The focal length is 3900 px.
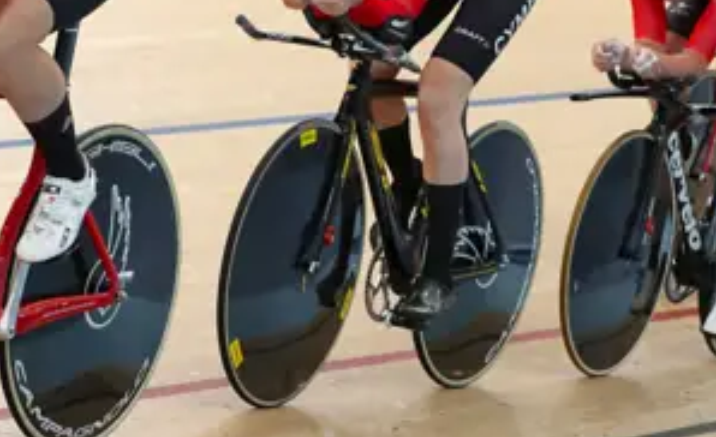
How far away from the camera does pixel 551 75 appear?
12983 mm

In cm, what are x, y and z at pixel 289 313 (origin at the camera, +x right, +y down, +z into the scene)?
(-13, 18, 759)

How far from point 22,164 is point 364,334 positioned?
179 centimetres

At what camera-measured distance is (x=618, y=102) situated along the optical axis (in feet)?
42.1

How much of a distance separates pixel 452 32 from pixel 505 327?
1020 millimetres

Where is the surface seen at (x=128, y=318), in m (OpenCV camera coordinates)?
(-0.42, 0.18, 7.18)

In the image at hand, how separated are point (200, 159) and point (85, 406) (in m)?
3.59

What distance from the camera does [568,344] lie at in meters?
8.40

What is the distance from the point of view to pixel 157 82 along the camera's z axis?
11.9m

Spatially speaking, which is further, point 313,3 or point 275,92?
point 275,92

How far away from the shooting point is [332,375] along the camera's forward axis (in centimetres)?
822

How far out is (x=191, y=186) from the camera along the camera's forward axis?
10.2 m

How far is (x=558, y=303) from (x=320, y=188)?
1.66 metres

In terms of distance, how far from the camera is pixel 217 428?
7.49 metres

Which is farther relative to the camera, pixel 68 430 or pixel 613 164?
pixel 613 164

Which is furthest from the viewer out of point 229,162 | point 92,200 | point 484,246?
point 229,162

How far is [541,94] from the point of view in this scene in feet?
41.2

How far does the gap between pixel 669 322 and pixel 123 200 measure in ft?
9.02

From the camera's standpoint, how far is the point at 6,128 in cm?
1086

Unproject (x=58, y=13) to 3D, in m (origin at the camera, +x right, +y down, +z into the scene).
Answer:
(-0.49, -0.33, 6.34)

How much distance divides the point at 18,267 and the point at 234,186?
3.61 metres

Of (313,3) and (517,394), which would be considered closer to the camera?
(313,3)

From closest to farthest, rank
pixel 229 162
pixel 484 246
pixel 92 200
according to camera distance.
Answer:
pixel 92 200
pixel 484 246
pixel 229 162
